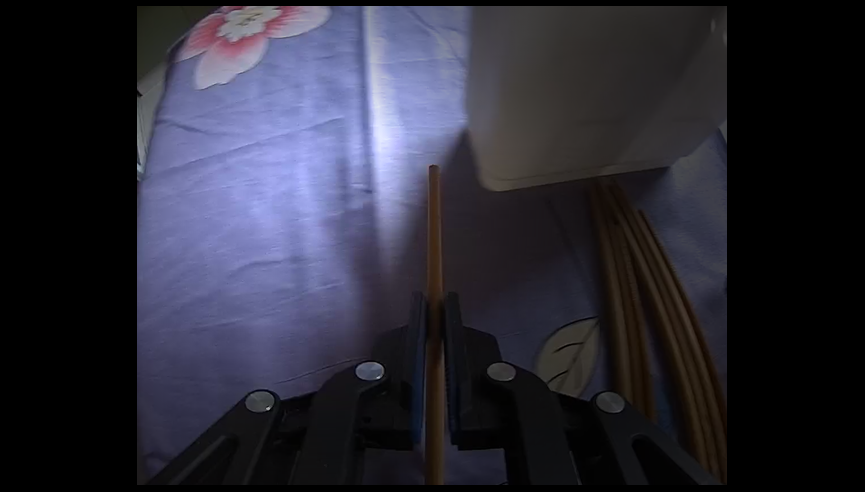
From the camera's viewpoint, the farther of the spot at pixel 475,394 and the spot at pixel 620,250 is the spot at pixel 620,250.
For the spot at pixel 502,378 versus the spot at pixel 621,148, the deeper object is the spot at pixel 621,148.
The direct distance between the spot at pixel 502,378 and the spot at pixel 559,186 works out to 124mm.
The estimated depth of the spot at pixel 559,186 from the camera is 172mm.
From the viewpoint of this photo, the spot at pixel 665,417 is 133mm away.
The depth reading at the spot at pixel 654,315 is 149mm.
